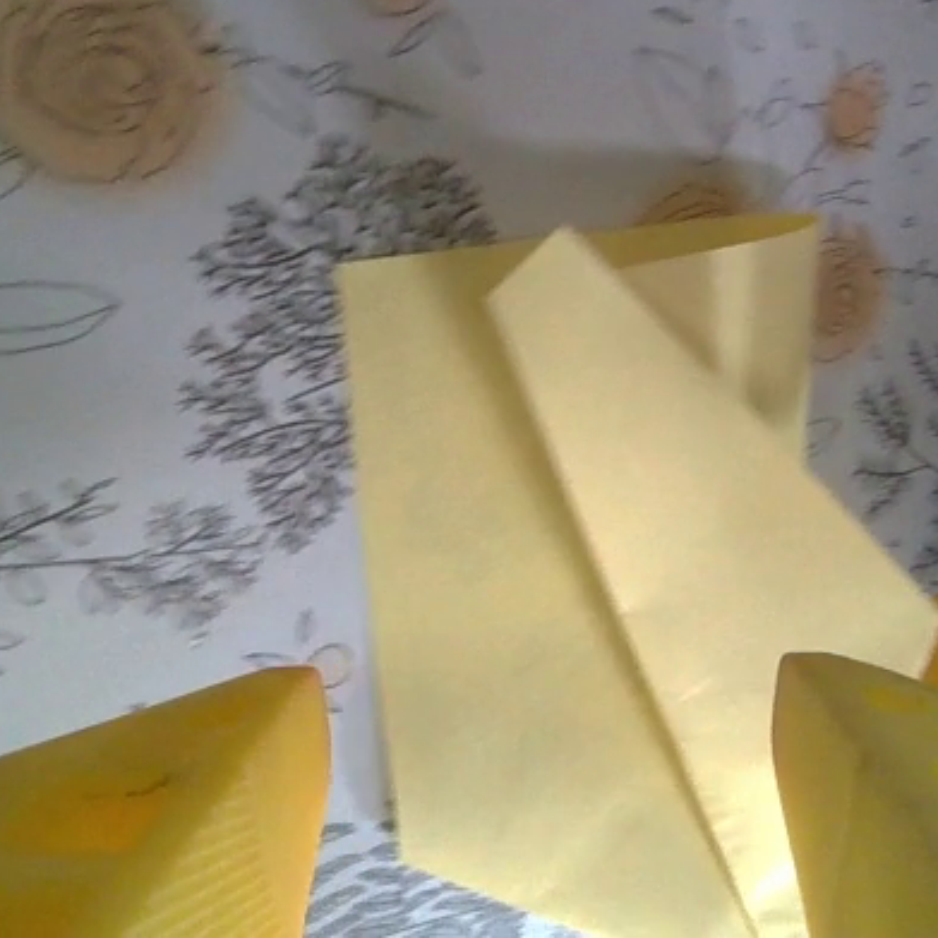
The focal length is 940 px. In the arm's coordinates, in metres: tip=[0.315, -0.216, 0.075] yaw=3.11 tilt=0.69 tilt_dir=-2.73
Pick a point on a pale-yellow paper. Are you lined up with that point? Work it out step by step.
Pale-yellow paper: at (543, 780)
Going straight down, the gripper lands at: (319, 545)
Offset right in the picture: about 0.041 m
Offset up in the picture: about -0.056 m
Picture right, in the arm's axes = (cos(yaw), sin(yaw)) = (cos(3.11), sin(3.11)) = (-1.000, 0.032)
Picture up, in the arm's axes = (-sin(yaw), cos(yaw)) = (-0.032, -1.000)
Move = offset right * picture right + offset up * picture up = 0.041 * (-1.000, 0.032) + (-0.056) * (-0.032, -1.000) = (-0.039, 0.057) m
Target = tip + move = (0.315, -0.216) + (-0.039, 0.057) = (0.276, -0.159) m
Length of the move = sqrt((-0.039)^2 + 0.057^2) = 0.069 m
Lined up (within 0.02 m)? 0.069 >= 0.02, so no
